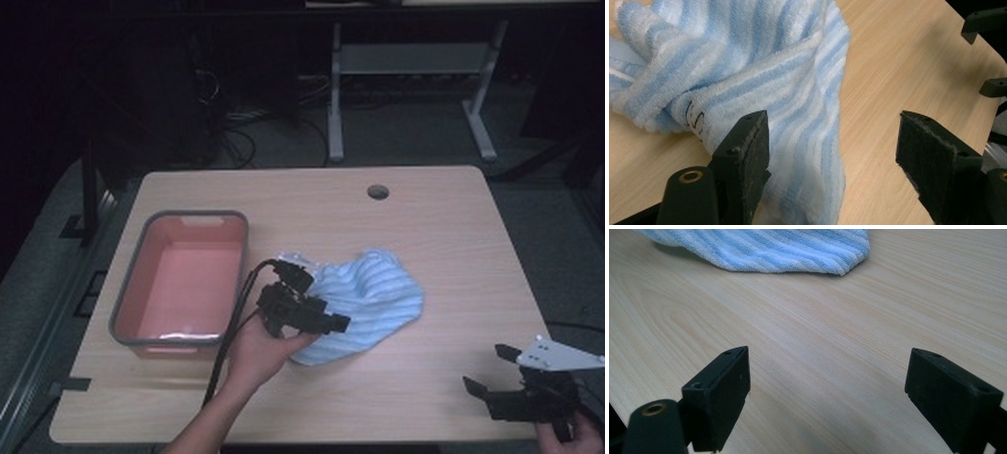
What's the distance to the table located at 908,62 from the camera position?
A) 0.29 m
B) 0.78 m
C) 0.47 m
A)
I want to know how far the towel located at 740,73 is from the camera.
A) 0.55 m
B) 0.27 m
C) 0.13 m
C)
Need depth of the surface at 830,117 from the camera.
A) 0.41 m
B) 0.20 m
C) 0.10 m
B)
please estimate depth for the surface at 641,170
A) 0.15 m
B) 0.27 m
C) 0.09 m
A)
